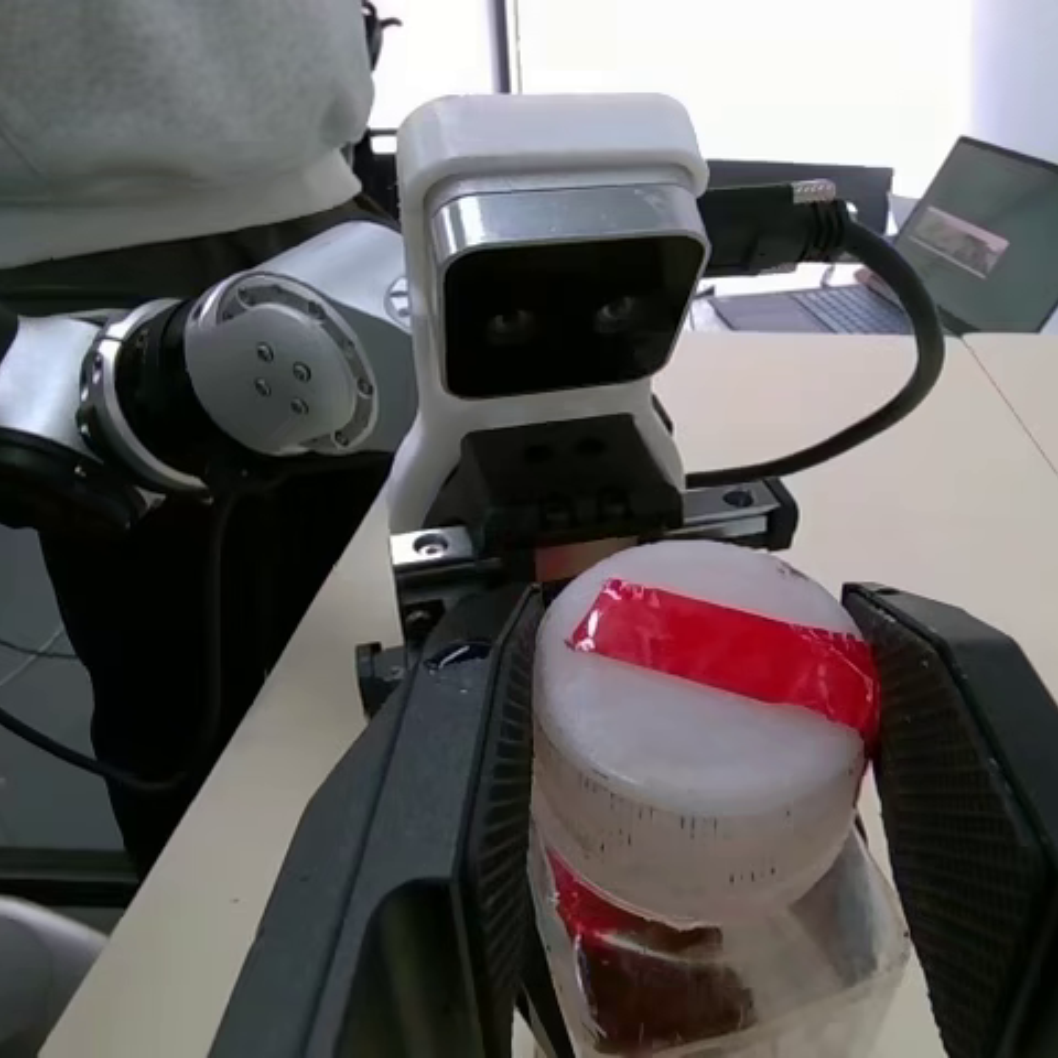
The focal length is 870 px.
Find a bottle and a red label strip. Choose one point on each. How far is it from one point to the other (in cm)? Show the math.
Bottle: pixel (721, 920), depth ≈ 9.1 cm
Red label strip: pixel (752, 655), depth ≈ 9.0 cm
Difference across the image ≈ 2.8 cm
Depth difference = 9.1 - 9.0 = 0.1 cm
Distance = sqrt(difference across the image^2 + depth difference^2) = sqrt(2.8^2 + 0.1^2) = 2.8 cm
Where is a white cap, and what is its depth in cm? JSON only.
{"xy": [693, 799], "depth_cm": 8.2}
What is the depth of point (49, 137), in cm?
41.7
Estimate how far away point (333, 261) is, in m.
0.240
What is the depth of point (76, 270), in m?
0.471
